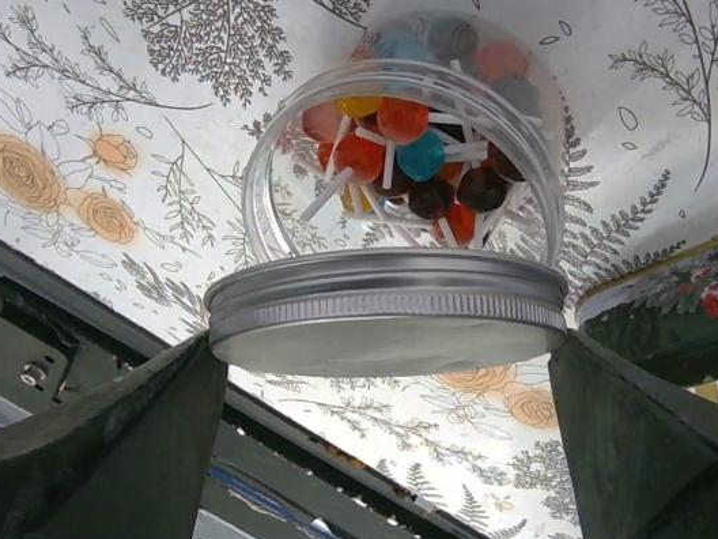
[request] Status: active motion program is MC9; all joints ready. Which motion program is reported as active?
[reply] MC9
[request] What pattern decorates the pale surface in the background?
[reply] Orange roses with dark leaves and ferns
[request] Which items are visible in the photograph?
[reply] Lollipops, a clear jar, a metallic lid, gripper fingers and a patterned surface
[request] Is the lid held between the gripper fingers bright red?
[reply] No, the lid held between the gripper fingers is silver.
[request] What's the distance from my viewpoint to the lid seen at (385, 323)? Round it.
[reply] 11cm.
